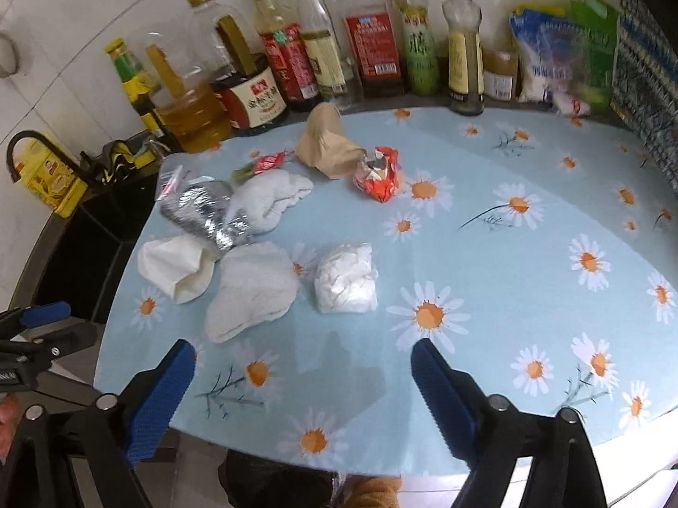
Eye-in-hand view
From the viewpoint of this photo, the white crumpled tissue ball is 8.3 inches away.
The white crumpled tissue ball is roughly 1.9 inches across.
